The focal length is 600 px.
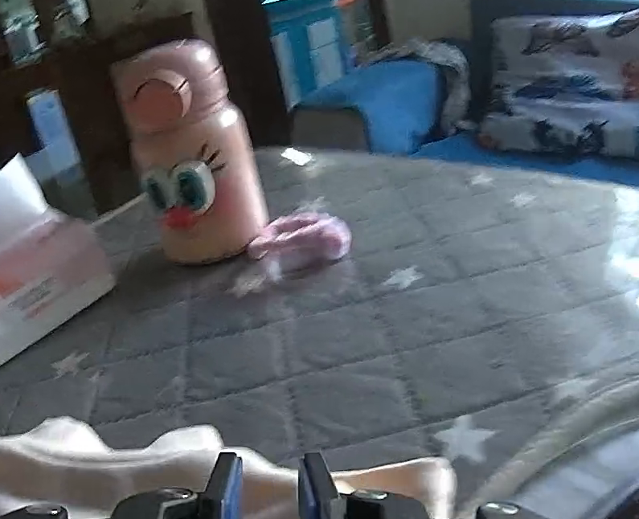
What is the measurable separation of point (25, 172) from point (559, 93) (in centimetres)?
142.4

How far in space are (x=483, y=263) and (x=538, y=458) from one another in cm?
16.0

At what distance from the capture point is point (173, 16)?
255.0cm

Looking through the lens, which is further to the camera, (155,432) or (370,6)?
(370,6)

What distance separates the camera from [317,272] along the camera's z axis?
15.24 inches

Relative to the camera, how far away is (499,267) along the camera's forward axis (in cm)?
35.8

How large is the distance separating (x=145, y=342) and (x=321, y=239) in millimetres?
131

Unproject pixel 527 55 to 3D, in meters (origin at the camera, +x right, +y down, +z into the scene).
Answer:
(0.594, -0.587, 1.558)

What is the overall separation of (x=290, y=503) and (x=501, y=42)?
169.1 cm

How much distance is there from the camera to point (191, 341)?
0.343 metres

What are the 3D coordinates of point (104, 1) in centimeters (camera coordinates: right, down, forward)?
(-107.3, -136.9, 275.7)

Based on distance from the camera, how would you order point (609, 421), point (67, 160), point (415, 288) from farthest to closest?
1. point (67, 160)
2. point (415, 288)
3. point (609, 421)

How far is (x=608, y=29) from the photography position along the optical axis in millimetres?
1403

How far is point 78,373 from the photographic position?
333mm

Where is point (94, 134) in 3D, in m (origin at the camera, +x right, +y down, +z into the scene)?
(-1.218, -0.710, 3.078)

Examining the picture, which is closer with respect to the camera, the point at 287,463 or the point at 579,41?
the point at 287,463

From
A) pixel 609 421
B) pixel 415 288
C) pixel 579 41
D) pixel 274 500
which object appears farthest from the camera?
pixel 579 41

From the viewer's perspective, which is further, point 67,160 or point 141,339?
point 67,160

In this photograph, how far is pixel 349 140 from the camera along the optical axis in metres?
1.354

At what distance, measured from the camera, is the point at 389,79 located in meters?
1.448

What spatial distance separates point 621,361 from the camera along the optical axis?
0.265 meters

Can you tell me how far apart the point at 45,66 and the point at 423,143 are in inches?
82.81

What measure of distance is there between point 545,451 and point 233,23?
264.5 centimetres
